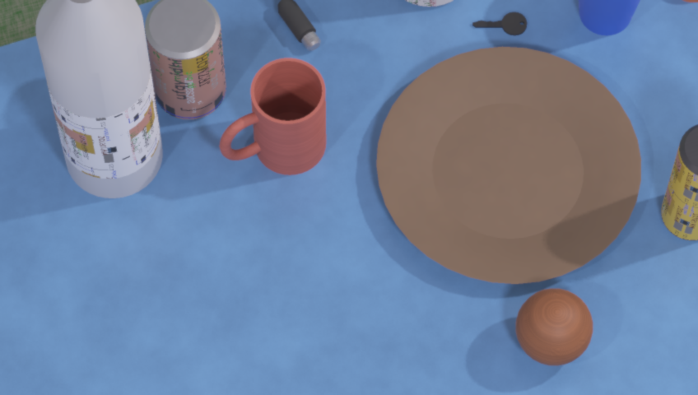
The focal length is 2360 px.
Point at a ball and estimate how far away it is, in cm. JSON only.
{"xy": [554, 327], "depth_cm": 199.5}
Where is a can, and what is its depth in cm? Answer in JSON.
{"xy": [186, 57], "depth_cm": 204.4}
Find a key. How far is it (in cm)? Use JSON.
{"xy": [506, 24], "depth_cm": 219.2}
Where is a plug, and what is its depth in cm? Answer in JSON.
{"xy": [299, 24], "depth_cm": 217.3}
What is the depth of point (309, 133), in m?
2.07
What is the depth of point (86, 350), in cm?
205.3
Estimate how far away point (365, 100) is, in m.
2.16
